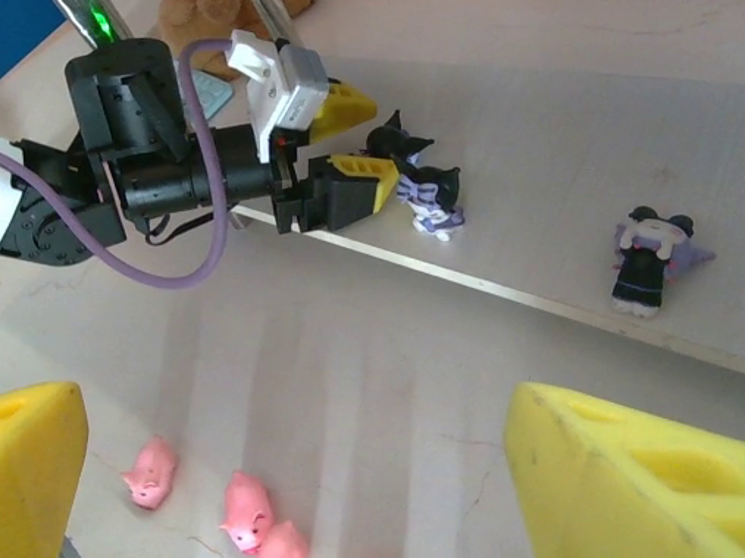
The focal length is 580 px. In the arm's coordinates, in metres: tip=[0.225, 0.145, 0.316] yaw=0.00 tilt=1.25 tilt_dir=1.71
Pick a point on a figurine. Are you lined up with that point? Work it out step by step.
Figurine: at (654, 248)
Going straight down, the gripper lands: below the image
Gap right in the image ≈ 0.120 m
Gap up in the image ≈ 0.152 m
Image right, in the arm's axes = (cos(yaw), sin(yaw)) = (cos(0.00), sin(0.00)) = (1.000, 0.000)
Image up, in the arm's axes = (-sin(yaw), cos(yaw)) = (0.000, 1.000)
Move = gap right · image right + gap up · image up = 0.120 · (1.000, 0.000) + 0.152 · (0.000, 1.000) = (0.120, 0.152) m
Target = tip + move = (0.225, 0.145) + (0.120, 0.152) = (0.345, 0.297) m
Distance to move = √(0.120² + 0.152²) = 0.194 m
Lined up (within 0.02 m)? 0.194 ≥ 0.02, so no
